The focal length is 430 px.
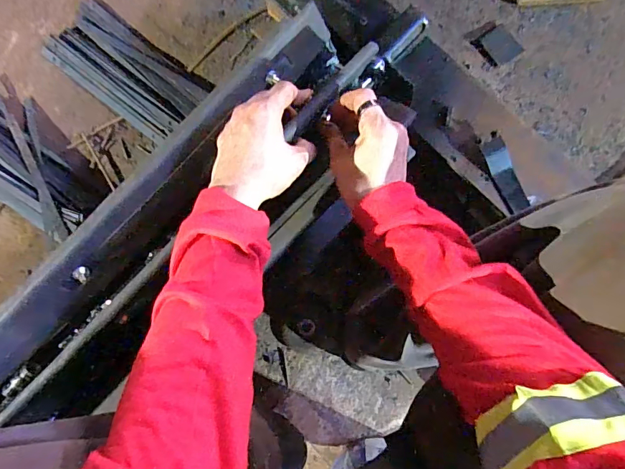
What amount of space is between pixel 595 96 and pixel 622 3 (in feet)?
0.55

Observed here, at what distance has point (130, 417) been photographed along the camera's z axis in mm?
281

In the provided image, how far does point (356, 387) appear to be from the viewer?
0.70m

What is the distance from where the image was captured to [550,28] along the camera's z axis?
728 millimetres

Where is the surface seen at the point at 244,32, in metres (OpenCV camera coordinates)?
(-0.124, -0.371, 0.781)

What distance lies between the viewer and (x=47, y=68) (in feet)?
2.69

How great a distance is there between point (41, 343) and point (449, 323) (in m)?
0.43

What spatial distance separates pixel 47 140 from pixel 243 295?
65.1 cm

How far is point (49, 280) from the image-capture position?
43.9cm

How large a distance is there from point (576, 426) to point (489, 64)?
65.7 centimetres

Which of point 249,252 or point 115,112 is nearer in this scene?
point 249,252

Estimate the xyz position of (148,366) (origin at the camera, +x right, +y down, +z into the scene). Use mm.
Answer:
(-114, 91, 295)

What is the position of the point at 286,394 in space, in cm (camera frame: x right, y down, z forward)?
(-4.3, 26.5, 70.4)

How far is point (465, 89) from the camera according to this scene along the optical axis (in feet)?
1.72

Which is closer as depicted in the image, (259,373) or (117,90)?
(259,373)

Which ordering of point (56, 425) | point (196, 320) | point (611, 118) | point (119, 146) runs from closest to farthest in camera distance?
point (196, 320)
point (56, 425)
point (611, 118)
point (119, 146)

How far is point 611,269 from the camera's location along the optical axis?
0.31m

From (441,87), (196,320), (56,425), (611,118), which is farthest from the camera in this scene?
(611,118)

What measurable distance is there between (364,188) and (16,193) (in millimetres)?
667

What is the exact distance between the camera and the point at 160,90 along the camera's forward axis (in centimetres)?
78.9

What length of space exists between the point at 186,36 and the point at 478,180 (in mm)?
606

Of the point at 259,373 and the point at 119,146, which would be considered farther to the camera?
the point at 119,146

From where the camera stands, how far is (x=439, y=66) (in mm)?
531
